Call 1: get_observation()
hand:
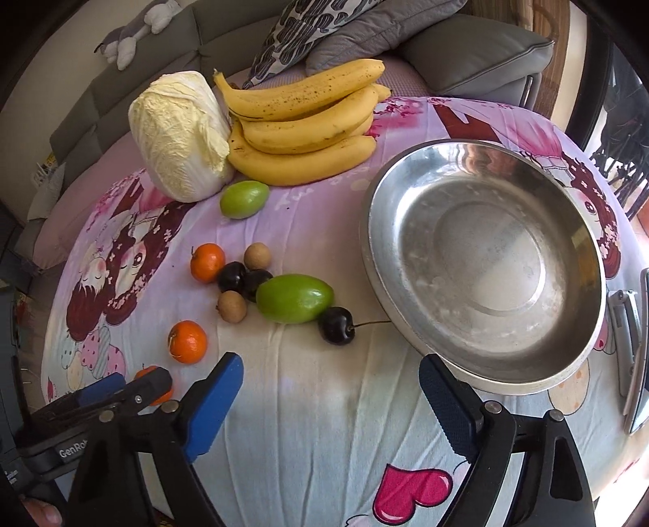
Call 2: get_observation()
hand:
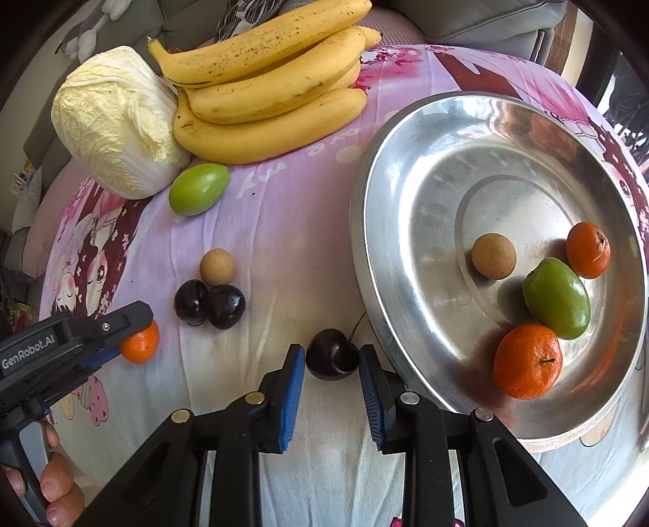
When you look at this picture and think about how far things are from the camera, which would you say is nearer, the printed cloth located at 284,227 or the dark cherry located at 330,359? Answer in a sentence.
The dark cherry sits closer.
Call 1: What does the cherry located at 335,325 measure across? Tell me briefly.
2.4cm, roughly.
